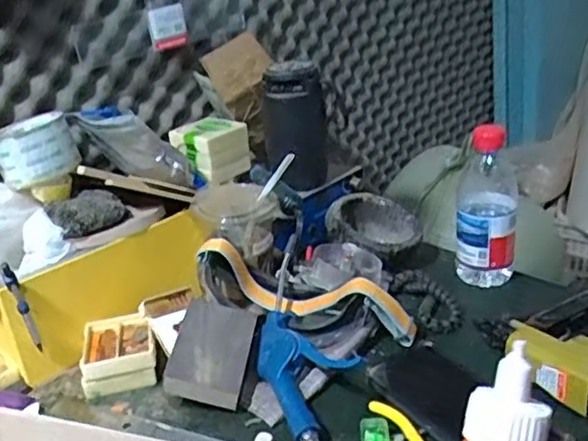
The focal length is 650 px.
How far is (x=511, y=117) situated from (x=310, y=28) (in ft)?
2.35

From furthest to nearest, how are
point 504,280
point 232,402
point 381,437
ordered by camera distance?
point 504,280, point 232,402, point 381,437

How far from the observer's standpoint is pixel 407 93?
4.326ft

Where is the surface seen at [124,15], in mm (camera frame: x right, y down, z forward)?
(-216, -261, 822)

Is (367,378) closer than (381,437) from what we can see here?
No

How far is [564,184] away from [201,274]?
979mm

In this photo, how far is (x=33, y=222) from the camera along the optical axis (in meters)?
0.67

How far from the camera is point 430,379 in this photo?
0.59 meters

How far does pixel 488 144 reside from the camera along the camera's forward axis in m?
0.69

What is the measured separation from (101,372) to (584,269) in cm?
111.2

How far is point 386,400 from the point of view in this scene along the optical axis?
58.1 centimetres

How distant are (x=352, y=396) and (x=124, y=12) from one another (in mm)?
552

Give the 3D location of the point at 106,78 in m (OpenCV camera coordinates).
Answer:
(-0.238, -0.181, 0.818)

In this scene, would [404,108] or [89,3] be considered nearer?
[89,3]

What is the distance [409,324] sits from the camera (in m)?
0.64

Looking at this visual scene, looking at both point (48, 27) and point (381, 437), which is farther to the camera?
point (48, 27)

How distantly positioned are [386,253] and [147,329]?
28.5 centimetres

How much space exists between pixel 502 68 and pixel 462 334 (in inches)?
39.22

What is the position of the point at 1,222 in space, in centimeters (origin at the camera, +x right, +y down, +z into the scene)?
(-30.1, 0.2, 65.8)

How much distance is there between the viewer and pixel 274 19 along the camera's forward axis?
1.04 metres

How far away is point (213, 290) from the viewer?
660mm

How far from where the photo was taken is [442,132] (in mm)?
1381

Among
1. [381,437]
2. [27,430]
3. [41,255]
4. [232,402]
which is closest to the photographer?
[27,430]
